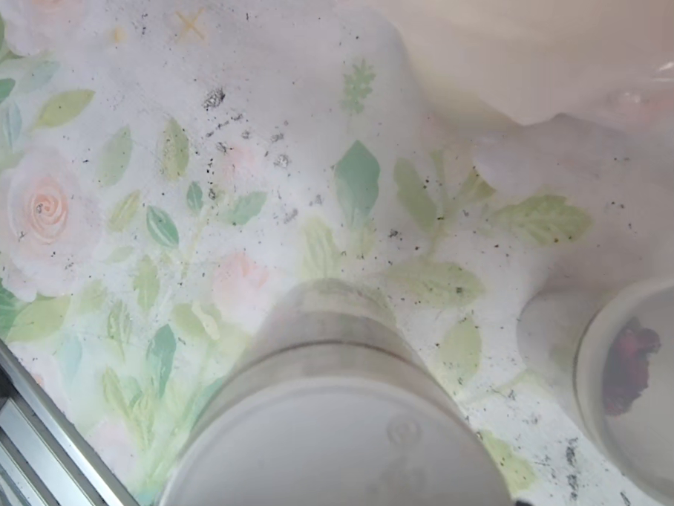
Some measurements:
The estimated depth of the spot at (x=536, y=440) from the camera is 0.291 m.
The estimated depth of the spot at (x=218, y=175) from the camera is 0.350 m.
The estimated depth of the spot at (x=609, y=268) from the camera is 0.287 m.
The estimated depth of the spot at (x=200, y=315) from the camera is 0.348 m.
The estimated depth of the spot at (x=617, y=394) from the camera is 0.127 m.
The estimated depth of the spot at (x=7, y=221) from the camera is 0.394 m.
